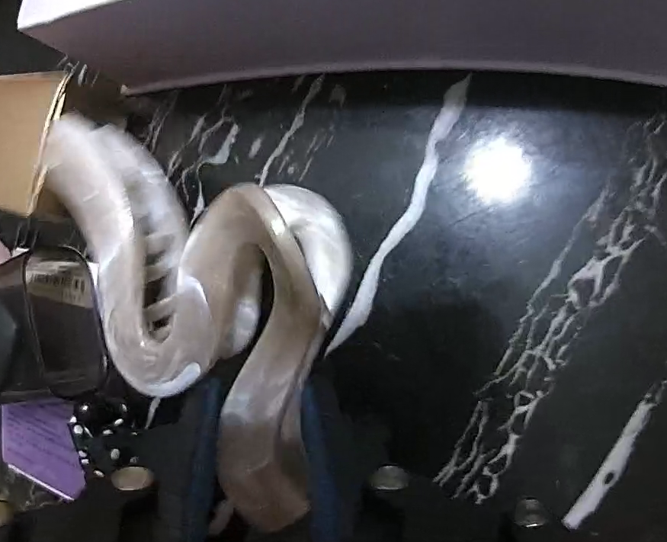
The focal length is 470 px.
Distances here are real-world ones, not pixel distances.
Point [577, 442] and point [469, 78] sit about 0.118 m from each other.
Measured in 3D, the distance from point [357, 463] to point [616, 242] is 0.098 m.
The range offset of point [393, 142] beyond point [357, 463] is 0.065 m.
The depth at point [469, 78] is 0.137 m.
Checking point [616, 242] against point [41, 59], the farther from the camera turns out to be point [41, 59].
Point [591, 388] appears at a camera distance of 0.122 m.
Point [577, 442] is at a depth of 0.123 m.
